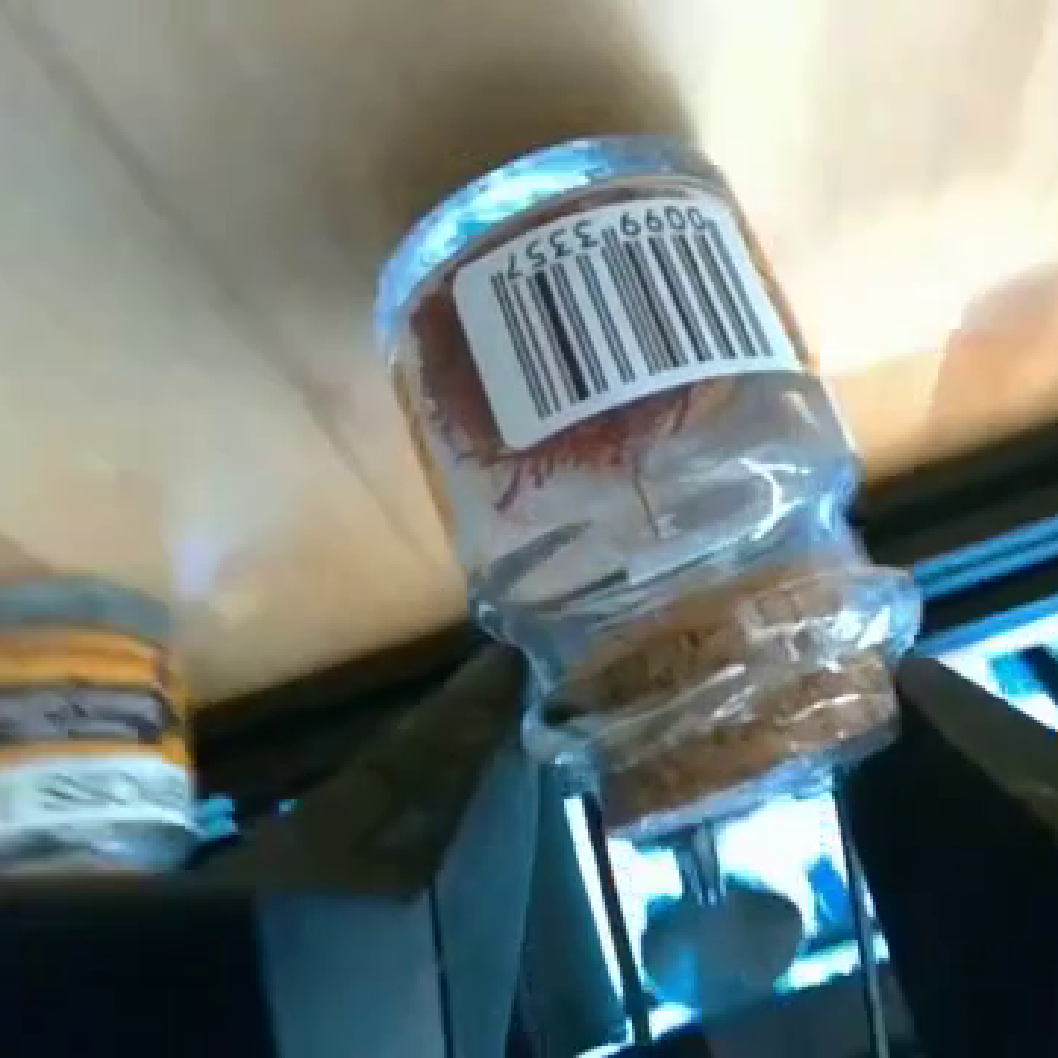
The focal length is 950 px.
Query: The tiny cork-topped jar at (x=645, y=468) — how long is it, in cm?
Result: 6.0 centimetres
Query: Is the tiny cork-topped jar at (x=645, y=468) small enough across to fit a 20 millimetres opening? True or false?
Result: false
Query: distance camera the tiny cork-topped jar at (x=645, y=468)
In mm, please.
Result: 80 millimetres
